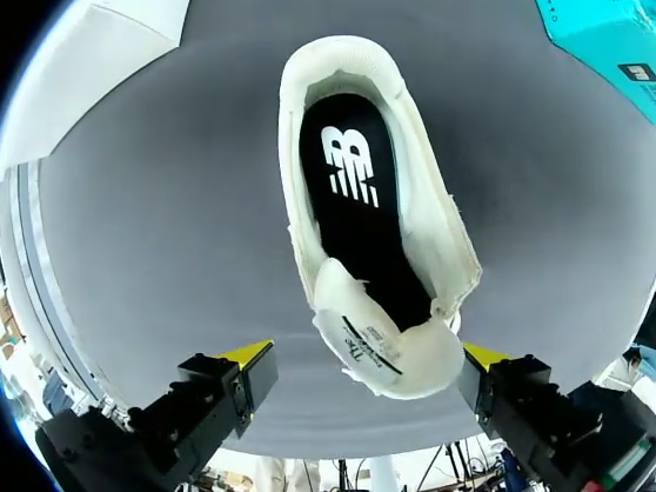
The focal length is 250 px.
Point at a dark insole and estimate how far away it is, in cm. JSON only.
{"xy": [343, 145], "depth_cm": 14.7}
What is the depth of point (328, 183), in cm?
15.7
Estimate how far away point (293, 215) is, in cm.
11.9
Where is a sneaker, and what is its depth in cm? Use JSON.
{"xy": [388, 263], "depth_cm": 18.1}
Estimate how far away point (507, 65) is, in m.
0.157
